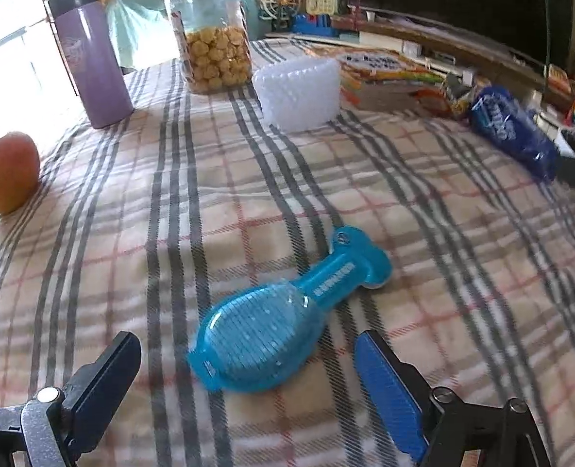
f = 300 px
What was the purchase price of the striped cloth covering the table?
The photo cannot show this.
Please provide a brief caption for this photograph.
Gripper approaching a blue object on a striped cloth
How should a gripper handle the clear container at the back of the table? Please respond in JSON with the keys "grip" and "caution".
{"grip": "hold the sides firmly but gently", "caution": "keep it upright to avoid spilling the contents"}
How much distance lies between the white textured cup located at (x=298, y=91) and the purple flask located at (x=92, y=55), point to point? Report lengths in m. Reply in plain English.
Estimated: 0.249 m.
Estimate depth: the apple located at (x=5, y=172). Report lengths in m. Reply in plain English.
About 0.189 m from the camera.
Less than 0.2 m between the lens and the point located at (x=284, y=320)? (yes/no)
yes
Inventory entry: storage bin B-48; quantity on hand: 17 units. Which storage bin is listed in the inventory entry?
The listed storage bin is B-48.
